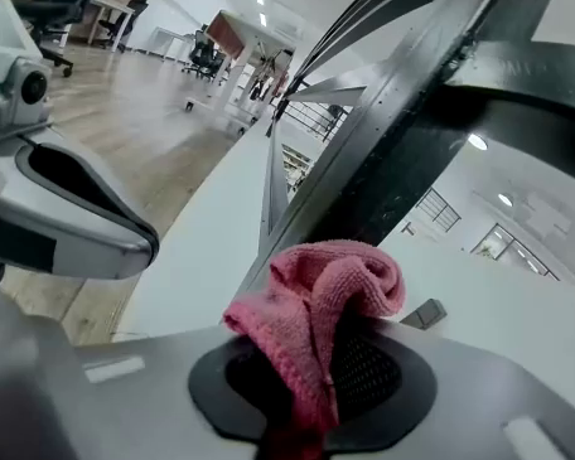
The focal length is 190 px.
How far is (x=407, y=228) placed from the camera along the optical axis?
7.05m

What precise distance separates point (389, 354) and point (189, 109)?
1.65 m

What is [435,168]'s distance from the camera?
0.223 ft

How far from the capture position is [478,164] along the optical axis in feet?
12.01

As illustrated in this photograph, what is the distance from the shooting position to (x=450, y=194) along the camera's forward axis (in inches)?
180.13

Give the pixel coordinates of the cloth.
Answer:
[318,296]

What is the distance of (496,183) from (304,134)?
614.5 centimetres

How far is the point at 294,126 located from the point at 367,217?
147.04 inches

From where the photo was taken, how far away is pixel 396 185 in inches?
2.99

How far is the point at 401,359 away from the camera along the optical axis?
66mm

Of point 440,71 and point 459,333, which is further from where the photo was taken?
point 459,333

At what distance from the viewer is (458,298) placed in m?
0.91

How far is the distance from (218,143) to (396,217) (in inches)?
42.70

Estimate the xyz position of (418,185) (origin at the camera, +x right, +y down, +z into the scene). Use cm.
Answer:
(6.0, -2.0, 7.4)

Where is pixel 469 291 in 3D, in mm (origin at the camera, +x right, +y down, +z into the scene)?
(1136, 424, 859)

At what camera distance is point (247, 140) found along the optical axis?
0.99 m
